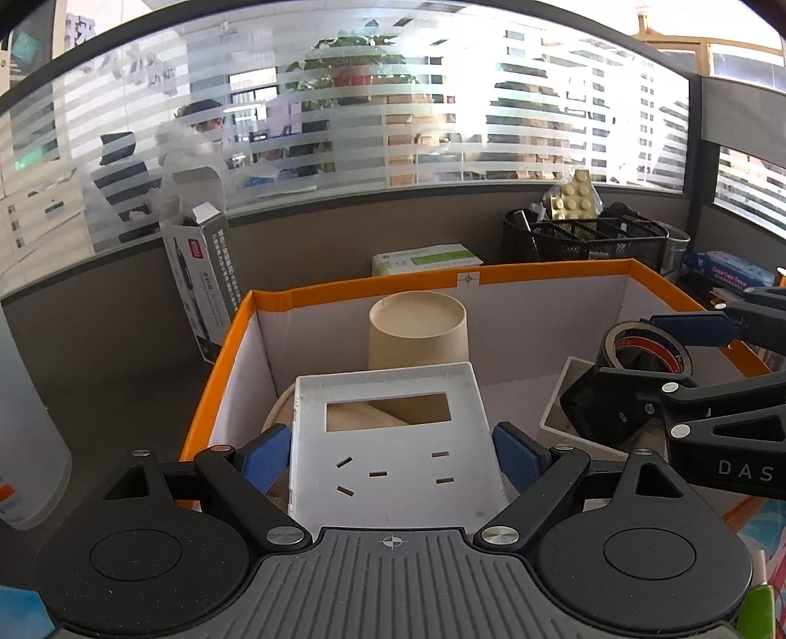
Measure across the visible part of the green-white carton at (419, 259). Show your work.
True size ≈ 9.7 cm
Opposite edges: (371, 265), (473, 254)
Apparent size = √((473 - 371)² + (265 - 254)²) = 103 px
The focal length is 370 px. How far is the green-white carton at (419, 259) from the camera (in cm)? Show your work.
Distance from the camera = focal length · true size / apparent size = 370 · 9.7 / 103 = 34.8 cm
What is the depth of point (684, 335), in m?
0.153
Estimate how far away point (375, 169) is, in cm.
30.8
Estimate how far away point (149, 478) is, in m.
0.071
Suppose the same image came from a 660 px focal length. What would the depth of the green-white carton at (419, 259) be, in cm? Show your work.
Distance from the camera = focal length · true size / apparent size = 660 · 9.7 / 103 = 62.2 cm
